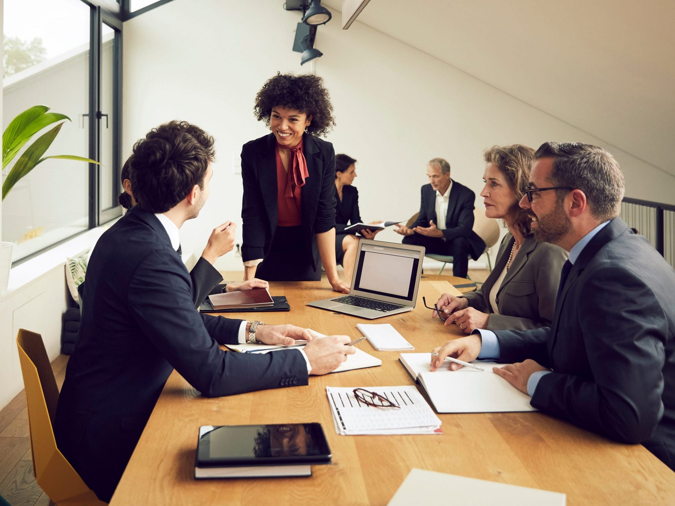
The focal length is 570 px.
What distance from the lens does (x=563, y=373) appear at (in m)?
1.37

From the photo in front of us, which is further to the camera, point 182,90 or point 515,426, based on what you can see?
point 182,90

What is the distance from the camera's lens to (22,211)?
3.83 metres

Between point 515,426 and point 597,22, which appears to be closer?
point 515,426

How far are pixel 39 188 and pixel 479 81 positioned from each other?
5036 mm

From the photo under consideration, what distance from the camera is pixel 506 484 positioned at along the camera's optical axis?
37.5 inches

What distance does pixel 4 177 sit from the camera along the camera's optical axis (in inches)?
140

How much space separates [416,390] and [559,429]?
34 cm

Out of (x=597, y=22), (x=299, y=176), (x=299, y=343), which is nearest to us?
(x=299, y=343)

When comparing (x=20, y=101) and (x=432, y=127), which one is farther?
(x=432, y=127)

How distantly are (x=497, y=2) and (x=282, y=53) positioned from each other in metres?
3.01

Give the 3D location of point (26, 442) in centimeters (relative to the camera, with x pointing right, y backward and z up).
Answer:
(-142, -261, -87)

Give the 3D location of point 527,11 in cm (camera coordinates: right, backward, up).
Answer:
(140, -421, 179)

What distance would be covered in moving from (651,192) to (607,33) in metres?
3.49

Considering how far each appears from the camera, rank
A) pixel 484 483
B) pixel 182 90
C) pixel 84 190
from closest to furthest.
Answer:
pixel 484 483, pixel 84 190, pixel 182 90

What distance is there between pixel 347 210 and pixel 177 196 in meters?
4.28

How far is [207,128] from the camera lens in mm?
6693

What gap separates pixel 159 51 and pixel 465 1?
12.1 feet

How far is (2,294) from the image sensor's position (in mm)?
2909

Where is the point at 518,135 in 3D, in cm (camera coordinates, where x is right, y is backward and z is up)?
(222, -699, 144)

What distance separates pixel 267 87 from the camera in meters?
2.84

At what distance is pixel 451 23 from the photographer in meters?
5.44

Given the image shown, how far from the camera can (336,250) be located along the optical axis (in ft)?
17.7
